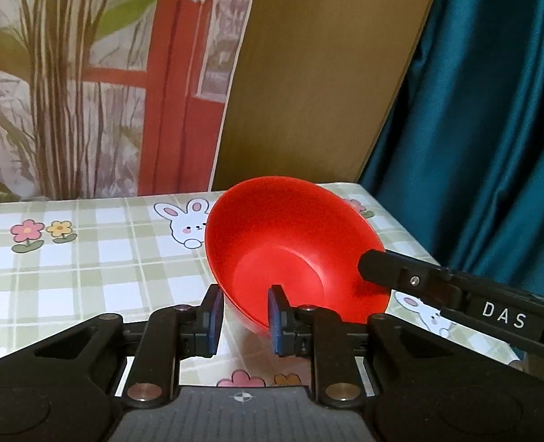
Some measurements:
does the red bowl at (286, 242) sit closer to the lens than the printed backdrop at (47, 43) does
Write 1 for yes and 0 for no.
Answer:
1
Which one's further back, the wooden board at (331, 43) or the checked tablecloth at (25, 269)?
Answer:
the wooden board
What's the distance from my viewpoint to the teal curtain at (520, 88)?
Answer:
0.39 meters
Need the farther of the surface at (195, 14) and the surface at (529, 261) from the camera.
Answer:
the surface at (529, 261)
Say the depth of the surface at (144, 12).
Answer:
0.30 meters
